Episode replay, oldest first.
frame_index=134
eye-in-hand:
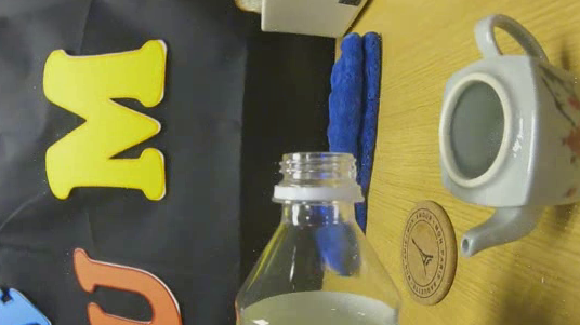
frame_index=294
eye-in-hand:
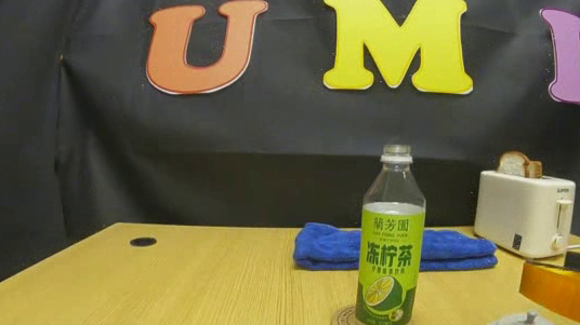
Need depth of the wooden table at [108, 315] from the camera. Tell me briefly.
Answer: 30.2 centimetres.
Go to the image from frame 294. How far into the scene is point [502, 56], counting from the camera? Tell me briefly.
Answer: 65.8 centimetres or so.
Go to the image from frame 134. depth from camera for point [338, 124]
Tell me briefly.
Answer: The depth is 44.7 centimetres.
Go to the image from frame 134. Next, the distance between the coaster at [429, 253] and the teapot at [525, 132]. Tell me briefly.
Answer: Around 18.6 centimetres.
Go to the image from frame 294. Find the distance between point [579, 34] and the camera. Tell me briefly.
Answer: Point [579, 34] sits about 59.3 centimetres away.
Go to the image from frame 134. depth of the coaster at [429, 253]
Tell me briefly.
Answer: Depth: 24.7 centimetres.
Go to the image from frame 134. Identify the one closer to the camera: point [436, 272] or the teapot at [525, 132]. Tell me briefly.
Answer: Pretty sure it's the teapot at [525, 132].
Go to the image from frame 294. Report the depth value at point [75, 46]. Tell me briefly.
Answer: About 74.4 centimetres.
